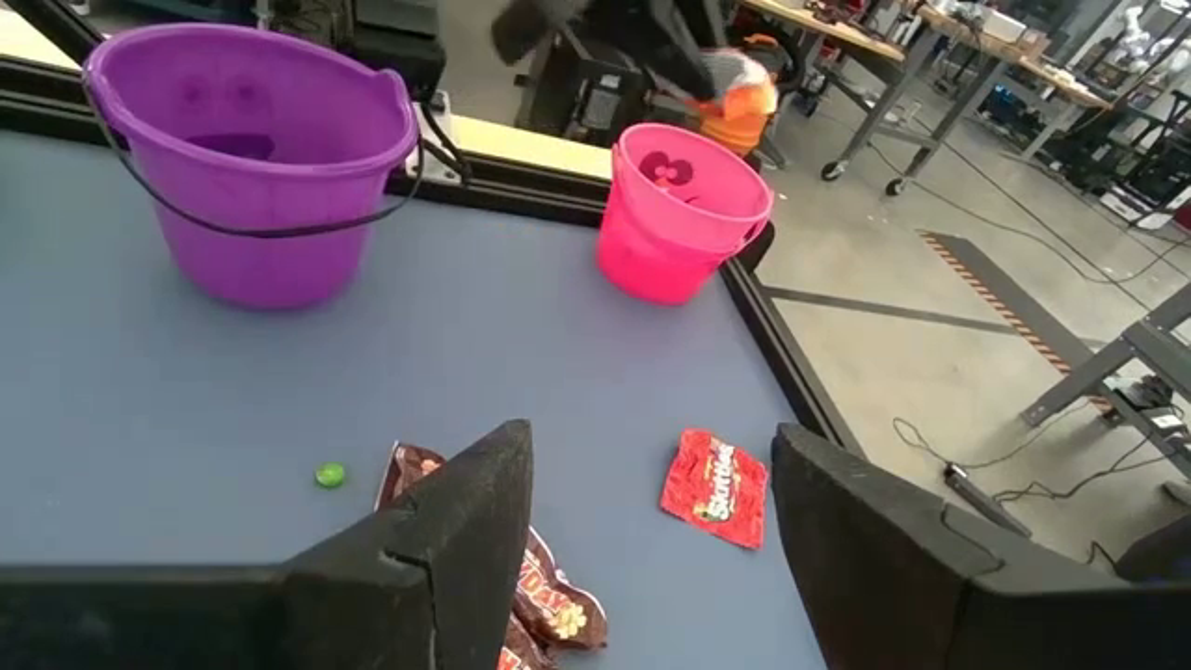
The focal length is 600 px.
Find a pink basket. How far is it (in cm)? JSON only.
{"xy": [674, 214], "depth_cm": 48.3}
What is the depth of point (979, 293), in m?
3.128
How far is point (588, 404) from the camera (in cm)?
44.6
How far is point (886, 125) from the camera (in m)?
3.513
